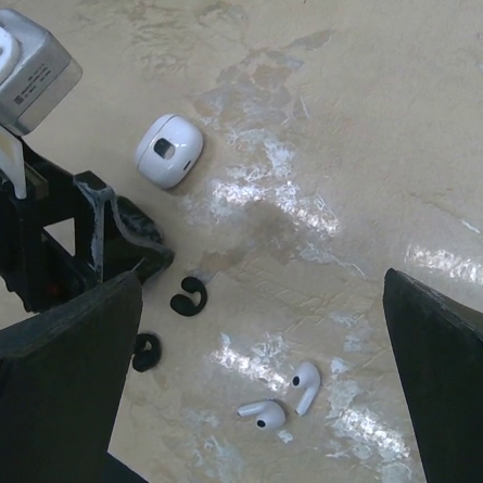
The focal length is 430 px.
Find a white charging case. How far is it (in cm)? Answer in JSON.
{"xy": [170, 147], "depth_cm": 30.8}
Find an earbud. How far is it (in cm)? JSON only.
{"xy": [269, 412], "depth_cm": 25.3}
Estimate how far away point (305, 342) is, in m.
0.27
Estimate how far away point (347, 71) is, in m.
0.29
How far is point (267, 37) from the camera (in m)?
0.33
